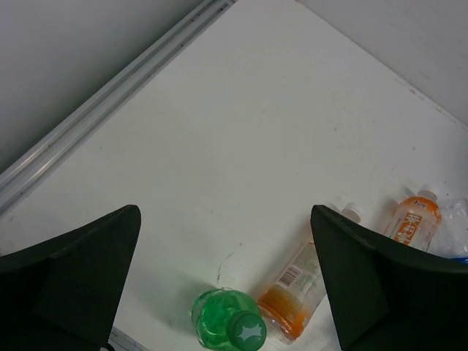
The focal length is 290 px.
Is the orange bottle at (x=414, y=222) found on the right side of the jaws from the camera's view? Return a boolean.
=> True
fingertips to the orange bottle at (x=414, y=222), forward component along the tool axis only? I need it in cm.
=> I'd say 14.3 centimeters.
